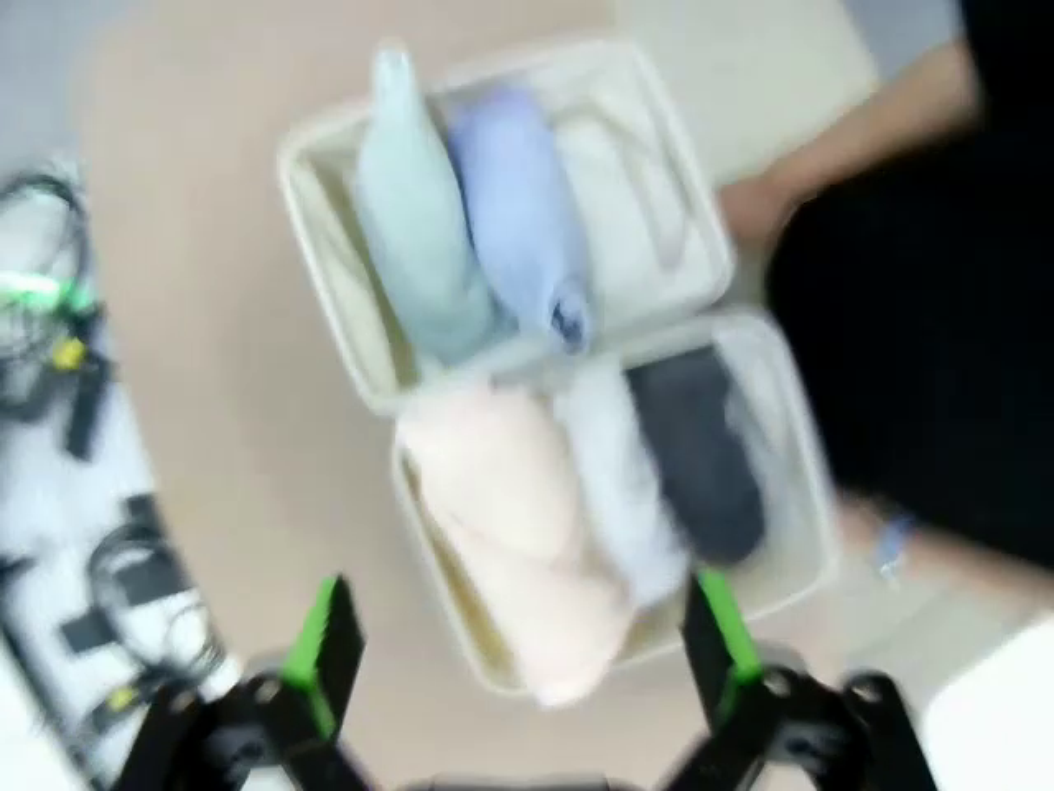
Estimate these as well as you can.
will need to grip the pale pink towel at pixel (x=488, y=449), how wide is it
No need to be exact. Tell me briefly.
It's about 8 centimetres across.
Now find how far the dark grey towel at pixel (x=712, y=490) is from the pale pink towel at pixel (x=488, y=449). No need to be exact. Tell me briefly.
~21 centimetres
